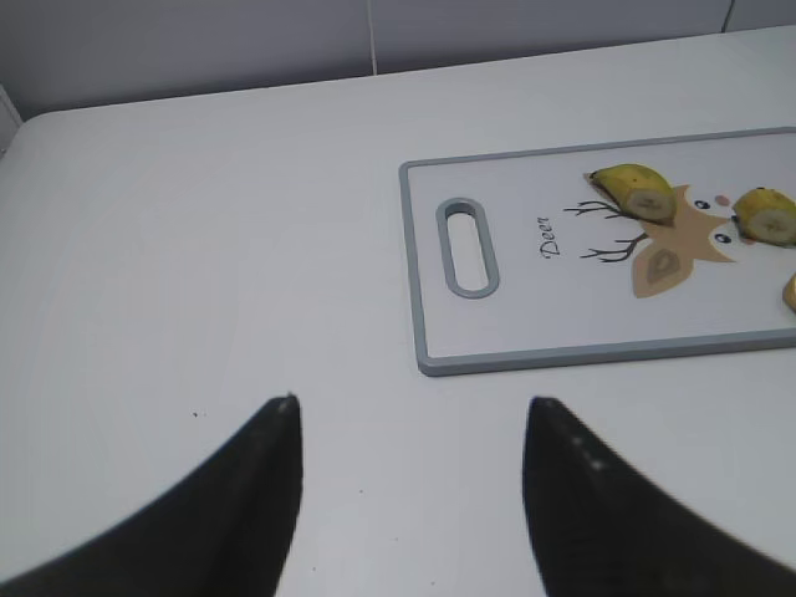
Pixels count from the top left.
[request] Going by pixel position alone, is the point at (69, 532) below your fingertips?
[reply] yes
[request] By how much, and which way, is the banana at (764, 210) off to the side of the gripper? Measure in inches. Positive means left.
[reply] -10.3
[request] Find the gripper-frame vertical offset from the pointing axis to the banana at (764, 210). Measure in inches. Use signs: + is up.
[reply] -1.5
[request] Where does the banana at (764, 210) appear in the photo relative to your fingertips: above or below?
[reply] above
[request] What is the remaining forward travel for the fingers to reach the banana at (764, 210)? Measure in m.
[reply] 0.340
